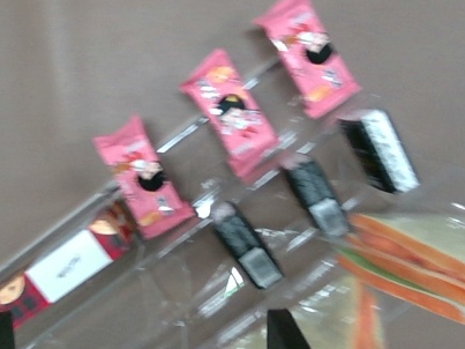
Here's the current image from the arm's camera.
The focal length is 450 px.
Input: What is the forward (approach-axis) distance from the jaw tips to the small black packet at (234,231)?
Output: Around 230 millimeters.
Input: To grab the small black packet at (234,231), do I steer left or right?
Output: Right.
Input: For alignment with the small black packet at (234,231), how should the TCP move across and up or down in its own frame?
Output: Right 63 millimeters, down 37 millimeters.
